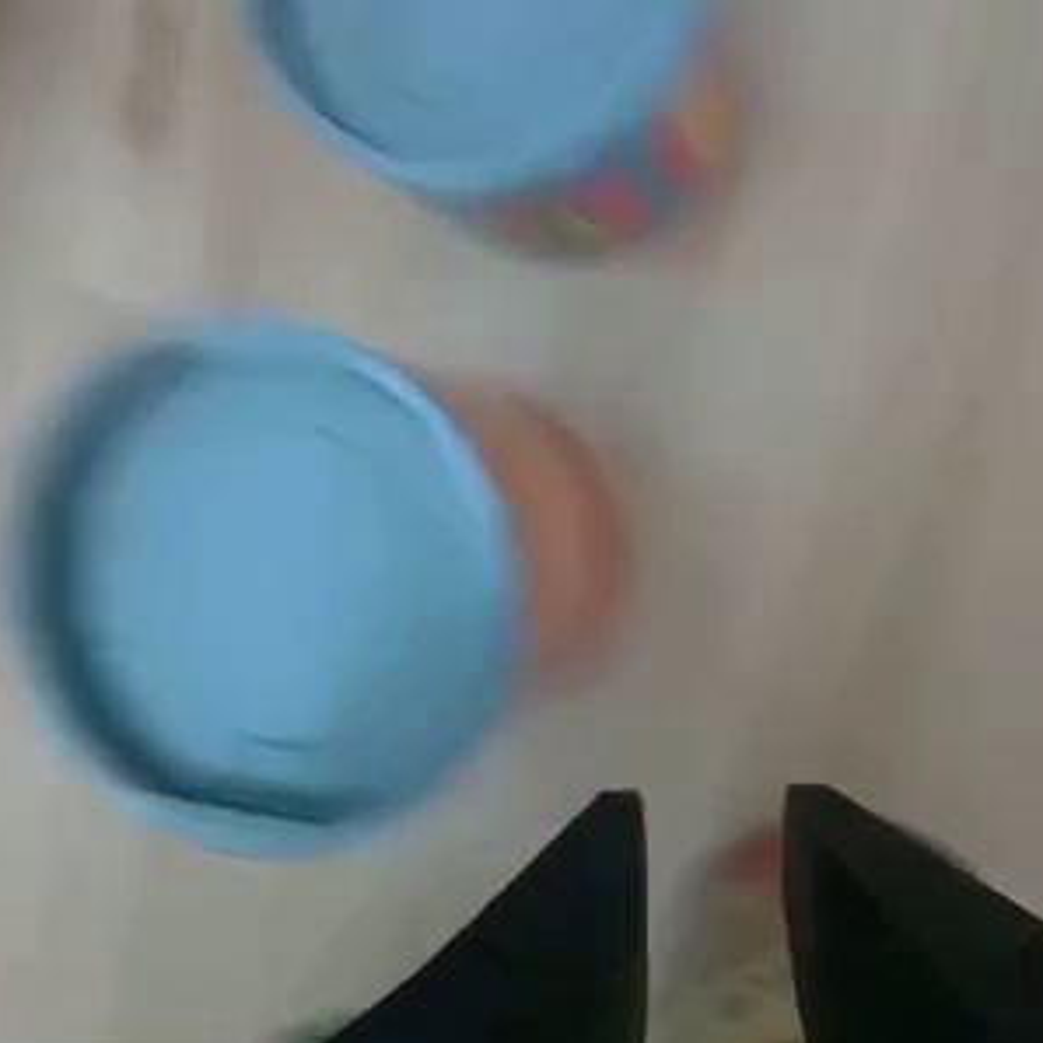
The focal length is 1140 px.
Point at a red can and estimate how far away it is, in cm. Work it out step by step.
Position in the image: (278, 575)
Edge pixels: (131, 348), (464, 762)
Apparent span = sqrt((464 - 131)^2 + (762 - 348)^2) = 531 px
True span ≈ 6.4 cm
Depth = focal length * true span / apparent span = 1140 * 6.4 / 531 = 13.7 cm
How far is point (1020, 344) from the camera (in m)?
0.206
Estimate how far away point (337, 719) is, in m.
0.138
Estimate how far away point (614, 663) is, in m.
0.236
